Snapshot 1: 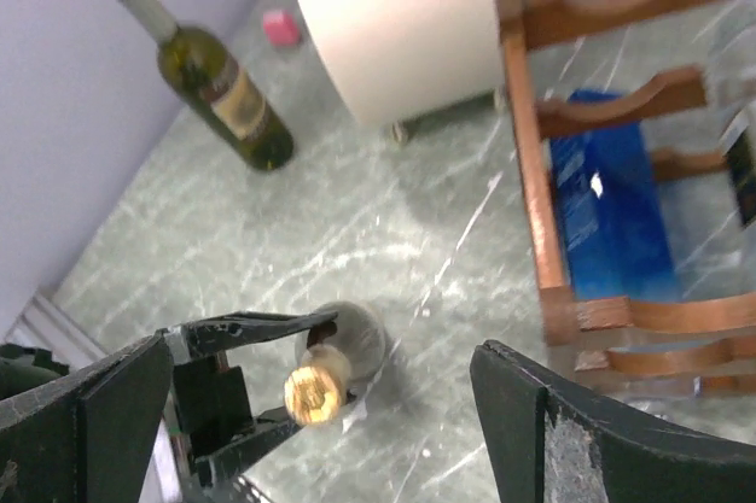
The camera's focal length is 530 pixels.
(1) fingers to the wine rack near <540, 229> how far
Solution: 18.2 cm
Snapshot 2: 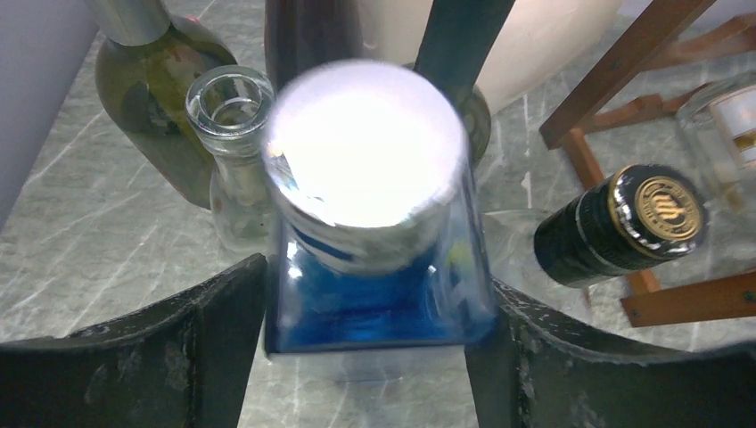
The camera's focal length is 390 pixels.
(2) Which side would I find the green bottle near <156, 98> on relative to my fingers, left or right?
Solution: left
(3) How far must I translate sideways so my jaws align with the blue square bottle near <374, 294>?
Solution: 0.6 cm to the right
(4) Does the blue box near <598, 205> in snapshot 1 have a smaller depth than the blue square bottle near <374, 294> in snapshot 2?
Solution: no
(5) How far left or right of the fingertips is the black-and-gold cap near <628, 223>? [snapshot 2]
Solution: 7.4 cm to the right
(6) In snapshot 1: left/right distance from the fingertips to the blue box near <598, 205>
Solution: 21.9 cm to the right
